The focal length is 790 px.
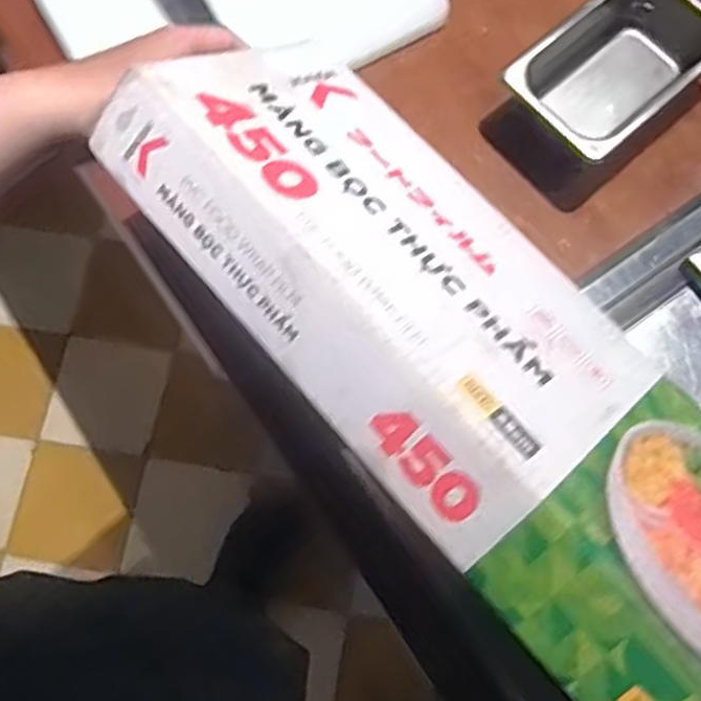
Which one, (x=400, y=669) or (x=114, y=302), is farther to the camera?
(x=114, y=302)

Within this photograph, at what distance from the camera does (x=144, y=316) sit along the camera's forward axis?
59.59 inches

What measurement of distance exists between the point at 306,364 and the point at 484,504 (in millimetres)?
107

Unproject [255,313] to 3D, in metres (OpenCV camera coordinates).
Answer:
(-0.047, -0.019, 0.393)

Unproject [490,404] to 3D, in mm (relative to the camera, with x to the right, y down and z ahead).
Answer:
(65, 25, 362)

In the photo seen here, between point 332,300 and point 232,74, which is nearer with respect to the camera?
point 332,300

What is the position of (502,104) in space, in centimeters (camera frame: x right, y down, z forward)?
(12.9, -20.9, 65.7)

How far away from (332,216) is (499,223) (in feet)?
0.383

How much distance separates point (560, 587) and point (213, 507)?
114.2cm

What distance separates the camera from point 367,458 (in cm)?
37.2

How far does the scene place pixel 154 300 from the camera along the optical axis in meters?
1.514

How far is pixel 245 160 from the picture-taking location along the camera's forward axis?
1.324 ft

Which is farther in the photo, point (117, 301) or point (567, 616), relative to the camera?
point (117, 301)

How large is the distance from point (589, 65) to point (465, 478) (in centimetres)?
44.0

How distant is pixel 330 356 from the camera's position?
0.377 m

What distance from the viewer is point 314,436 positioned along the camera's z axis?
141.1cm

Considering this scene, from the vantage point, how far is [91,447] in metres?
1.463

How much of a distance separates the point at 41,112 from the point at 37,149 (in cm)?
2.0

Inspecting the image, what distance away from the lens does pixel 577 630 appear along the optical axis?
1.101 feet

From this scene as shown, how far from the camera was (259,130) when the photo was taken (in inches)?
16.65

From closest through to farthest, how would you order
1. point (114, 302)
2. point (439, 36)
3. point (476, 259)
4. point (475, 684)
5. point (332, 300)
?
point (332, 300)
point (476, 259)
point (439, 36)
point (475, 684)
point (114, 302)

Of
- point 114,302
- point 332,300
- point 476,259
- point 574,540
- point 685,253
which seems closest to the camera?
point 574,540
